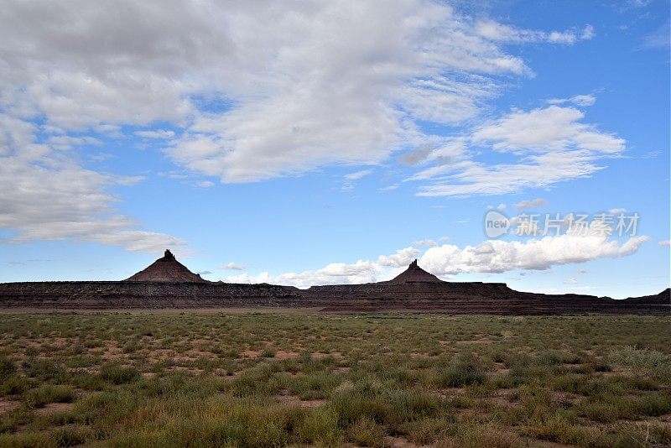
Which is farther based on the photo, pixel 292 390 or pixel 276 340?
pixel 276 340

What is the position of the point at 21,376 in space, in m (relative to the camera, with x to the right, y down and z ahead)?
(-8.90, 4.31, 13.41)

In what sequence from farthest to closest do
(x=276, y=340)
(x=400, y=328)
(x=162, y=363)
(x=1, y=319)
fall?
(x=1, y=319) > (x=400, y=328) > (x=276, y=340) > (x=162, y=363)

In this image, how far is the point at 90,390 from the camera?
12227 mm

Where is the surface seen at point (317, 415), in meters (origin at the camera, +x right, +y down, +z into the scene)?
(-0.30, 3.21, 7.93)

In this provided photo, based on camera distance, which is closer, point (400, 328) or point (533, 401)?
point (533, 401)

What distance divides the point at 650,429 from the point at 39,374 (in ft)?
49.7

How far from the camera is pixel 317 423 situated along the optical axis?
7.53 m

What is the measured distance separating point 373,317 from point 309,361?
44188mm

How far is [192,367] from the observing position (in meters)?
16.0

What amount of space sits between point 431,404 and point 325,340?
1647 cm

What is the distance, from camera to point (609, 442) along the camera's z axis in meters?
7.03

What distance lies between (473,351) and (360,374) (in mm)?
9227

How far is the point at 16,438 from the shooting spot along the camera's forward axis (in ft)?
23.3

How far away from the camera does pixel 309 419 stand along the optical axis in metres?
7.70

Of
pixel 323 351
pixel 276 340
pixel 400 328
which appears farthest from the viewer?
pixel 400 328

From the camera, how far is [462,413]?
918 cm

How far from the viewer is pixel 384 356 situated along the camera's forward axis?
59.9 feet

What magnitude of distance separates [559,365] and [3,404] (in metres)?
15.0

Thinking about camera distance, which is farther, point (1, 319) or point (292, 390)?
point (1, 319)

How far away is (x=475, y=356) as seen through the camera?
1861 cm

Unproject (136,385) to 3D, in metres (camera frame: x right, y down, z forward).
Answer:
(-5.04, 4.08, 11.97)

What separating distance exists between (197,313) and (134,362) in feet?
188
